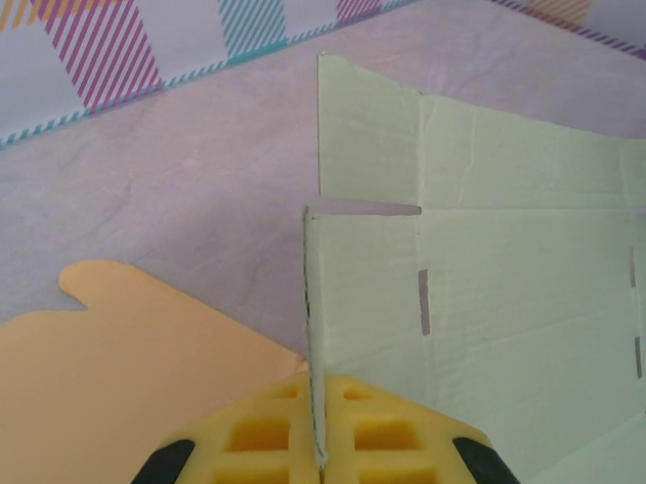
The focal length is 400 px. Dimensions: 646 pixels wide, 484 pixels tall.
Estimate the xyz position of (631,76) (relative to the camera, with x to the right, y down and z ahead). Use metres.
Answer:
(0.349, -0.188, 0.456)

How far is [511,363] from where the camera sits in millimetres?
146

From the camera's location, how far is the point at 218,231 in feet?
0.999

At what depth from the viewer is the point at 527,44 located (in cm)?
50.4

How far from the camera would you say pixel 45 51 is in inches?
14.62

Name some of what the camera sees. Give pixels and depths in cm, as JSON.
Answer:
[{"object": "orange sheet", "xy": [130, 377], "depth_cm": 23.3}, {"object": "blank", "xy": [509, 264], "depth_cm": 14.8}]

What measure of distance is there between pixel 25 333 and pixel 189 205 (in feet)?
0.459

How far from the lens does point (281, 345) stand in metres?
0.247

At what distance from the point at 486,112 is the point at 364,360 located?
0.322ft

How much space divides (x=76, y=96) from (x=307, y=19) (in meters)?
0.301

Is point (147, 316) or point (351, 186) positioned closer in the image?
point (351, 186)

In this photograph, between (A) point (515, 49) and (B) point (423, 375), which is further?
(A) point (515, 49)

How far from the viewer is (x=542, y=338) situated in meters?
0.156

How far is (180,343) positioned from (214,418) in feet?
0.629

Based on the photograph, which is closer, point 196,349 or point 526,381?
point 526,381

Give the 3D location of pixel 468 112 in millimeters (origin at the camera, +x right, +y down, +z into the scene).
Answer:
(50, -45, 138)

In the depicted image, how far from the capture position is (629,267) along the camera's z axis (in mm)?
194

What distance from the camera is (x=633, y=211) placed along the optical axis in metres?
0.199
